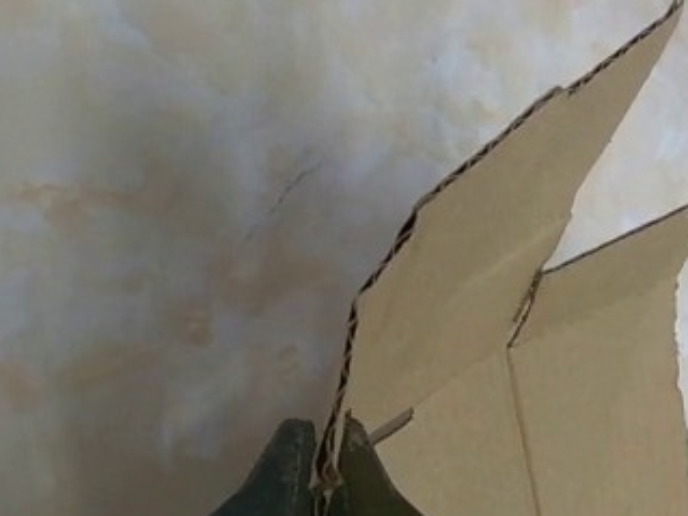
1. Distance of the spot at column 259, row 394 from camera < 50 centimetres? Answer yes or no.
yes
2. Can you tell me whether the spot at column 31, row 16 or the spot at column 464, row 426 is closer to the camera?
spot at column 31, row 16
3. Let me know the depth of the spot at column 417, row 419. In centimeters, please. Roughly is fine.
22
